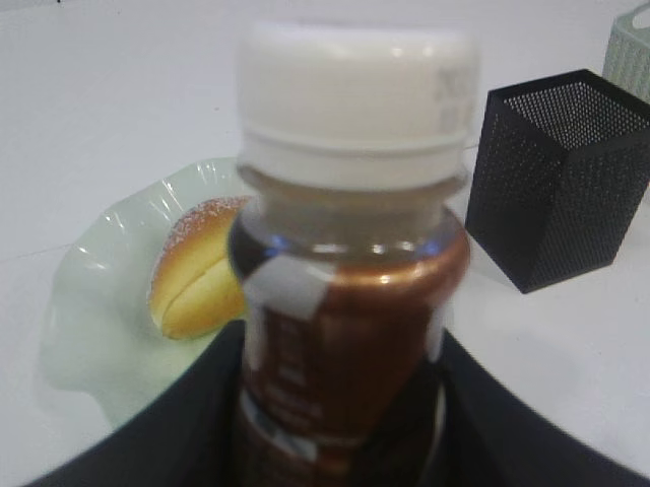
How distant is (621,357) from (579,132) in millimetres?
143

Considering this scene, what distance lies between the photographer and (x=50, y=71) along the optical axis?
2.037 feet

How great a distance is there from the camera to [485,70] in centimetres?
56.9

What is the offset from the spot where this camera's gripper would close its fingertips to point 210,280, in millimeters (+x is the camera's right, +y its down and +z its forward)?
(-66, -2, 154)

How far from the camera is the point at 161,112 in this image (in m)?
0.532

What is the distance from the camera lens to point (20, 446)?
0.867 ft

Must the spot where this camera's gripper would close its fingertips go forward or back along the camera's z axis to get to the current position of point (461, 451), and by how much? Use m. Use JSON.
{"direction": "back", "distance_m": 0.040}

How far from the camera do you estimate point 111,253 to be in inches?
12.19

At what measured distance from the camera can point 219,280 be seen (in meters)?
0.277

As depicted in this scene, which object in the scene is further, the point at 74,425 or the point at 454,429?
the point at 74,425

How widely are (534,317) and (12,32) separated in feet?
2.589

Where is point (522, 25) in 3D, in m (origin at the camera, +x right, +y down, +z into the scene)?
(0.257, -0.263, 0.659)

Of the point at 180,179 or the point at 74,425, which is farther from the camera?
the point at 180,179

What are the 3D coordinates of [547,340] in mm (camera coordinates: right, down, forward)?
(131, 67, 297)

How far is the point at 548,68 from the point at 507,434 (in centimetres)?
57.6

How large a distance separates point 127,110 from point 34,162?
11.2cm

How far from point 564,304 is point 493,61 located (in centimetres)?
36.5

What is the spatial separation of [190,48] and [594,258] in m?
0.542

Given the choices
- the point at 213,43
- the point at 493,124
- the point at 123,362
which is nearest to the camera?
the point at 123,362

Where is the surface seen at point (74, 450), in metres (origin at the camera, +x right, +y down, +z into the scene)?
(-0.130, 0.116, 0.261)

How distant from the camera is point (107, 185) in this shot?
1.440 ft

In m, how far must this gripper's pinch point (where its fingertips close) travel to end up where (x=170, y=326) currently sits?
0.177

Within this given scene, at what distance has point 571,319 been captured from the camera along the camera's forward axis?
308 mm

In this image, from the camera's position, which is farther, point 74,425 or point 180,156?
point 180,156

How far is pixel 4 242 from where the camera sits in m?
0.388

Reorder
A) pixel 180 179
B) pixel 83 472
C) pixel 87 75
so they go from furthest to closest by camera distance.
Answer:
pixel 87 75, pixel 180 179, pixel 83 472

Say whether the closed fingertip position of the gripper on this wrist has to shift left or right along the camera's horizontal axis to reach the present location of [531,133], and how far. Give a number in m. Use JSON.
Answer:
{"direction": "right", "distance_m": 0.110}
